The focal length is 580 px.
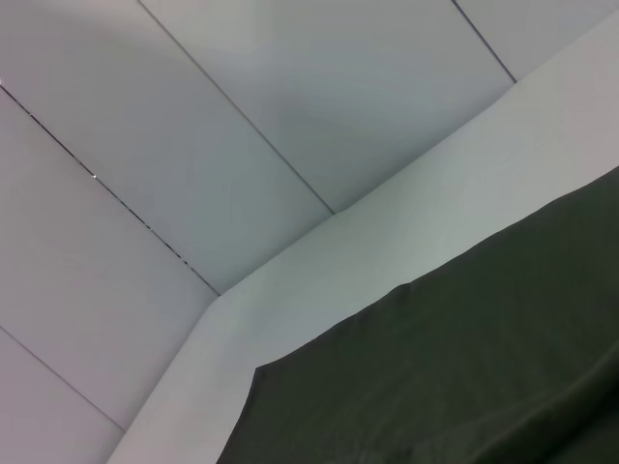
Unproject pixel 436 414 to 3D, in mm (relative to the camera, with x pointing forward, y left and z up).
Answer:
(441, -91, -134)

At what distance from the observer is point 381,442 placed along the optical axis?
46.5cm

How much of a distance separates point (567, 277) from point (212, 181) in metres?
0.829

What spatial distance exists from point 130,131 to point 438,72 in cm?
60.2

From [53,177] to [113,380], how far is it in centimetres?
41.6

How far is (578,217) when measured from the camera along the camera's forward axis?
1.666 ft

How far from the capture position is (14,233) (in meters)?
1.063

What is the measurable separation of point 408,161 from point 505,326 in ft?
1.951

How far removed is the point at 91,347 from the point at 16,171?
361mm

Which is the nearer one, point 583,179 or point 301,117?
point 583,179

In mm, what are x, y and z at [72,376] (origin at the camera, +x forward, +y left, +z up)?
(1031, 423, -247)

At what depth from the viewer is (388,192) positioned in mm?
980

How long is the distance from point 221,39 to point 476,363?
2.490 ft

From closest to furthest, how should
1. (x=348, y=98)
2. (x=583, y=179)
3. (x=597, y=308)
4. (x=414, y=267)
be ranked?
(x=597, y=308) → (x=583, y=179) → (x=414, y=267) → (x=348, y=98)

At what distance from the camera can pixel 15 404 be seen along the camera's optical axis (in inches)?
37.26

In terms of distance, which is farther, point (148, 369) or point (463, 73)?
point (148, 369)

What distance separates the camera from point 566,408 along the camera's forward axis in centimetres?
35.3

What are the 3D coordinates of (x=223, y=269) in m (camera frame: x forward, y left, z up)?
(1.284, 0.200, -0.075)

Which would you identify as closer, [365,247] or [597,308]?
[597,308]

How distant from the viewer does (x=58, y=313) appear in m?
1.061

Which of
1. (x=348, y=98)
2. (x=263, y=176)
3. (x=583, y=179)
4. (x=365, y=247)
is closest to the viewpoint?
(x=583, y=179)

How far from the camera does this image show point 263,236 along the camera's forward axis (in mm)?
1206

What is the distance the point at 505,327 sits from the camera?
0.462 metres
